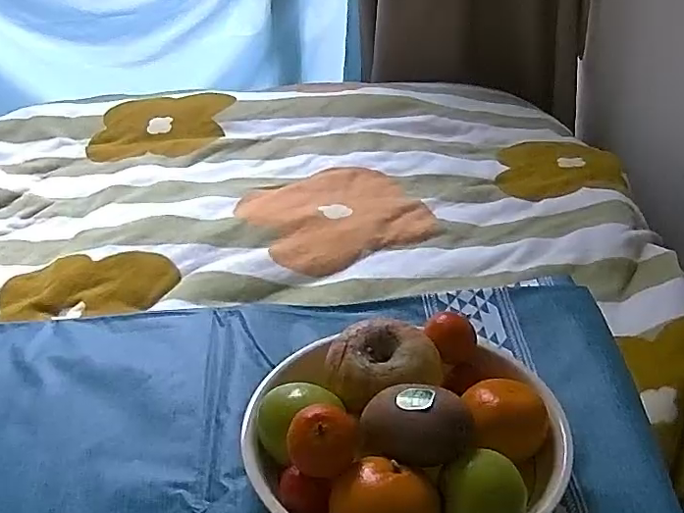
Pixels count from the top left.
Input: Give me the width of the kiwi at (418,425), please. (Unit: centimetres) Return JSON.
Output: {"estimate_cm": 6.3}
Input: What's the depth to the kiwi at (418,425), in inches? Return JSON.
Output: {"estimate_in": 15.4}
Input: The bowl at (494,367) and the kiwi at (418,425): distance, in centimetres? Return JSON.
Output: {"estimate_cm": 12.7}
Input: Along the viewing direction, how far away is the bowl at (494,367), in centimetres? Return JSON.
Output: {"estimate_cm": 49.2}
